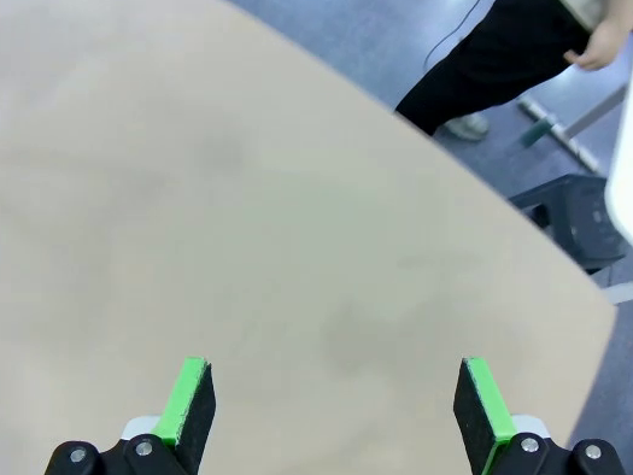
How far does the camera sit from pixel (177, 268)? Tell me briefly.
Somewhere near 389 mm.
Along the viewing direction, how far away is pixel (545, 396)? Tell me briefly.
426 mm or so.
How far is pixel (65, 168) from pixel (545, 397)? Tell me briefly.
About 575 mm.
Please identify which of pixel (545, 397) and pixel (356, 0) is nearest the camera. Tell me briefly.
Pixel (545, 397), I think.
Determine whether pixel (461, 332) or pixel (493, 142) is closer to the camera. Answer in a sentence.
That would be pixel (461, 332).
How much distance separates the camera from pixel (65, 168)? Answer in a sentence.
That's 392 mm.
